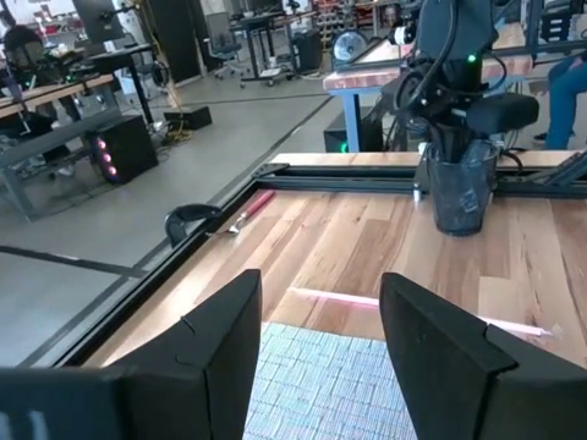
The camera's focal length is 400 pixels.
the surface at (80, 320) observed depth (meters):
2.091
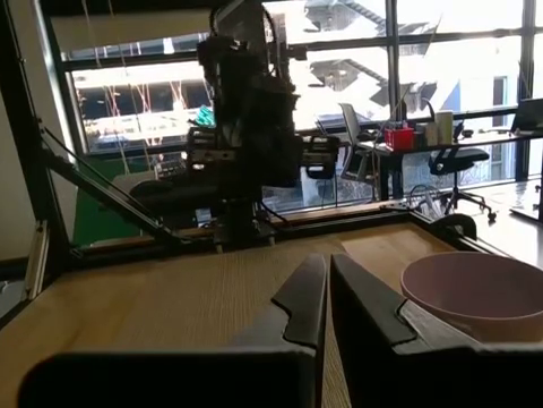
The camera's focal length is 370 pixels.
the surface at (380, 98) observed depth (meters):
3.331
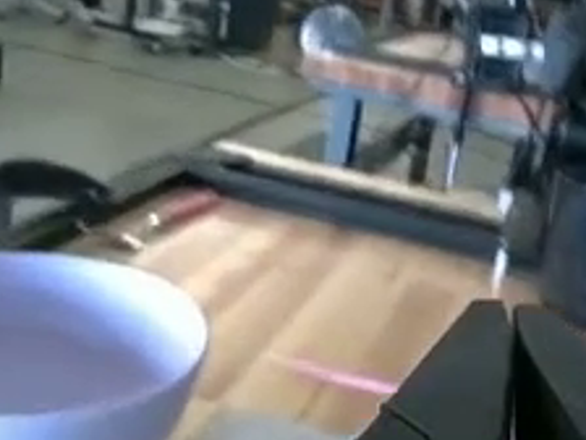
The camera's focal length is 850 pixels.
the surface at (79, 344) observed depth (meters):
0.471
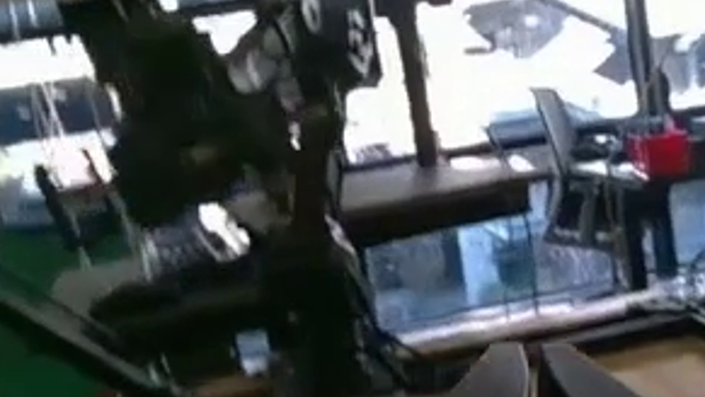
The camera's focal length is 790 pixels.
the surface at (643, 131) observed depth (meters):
2.609
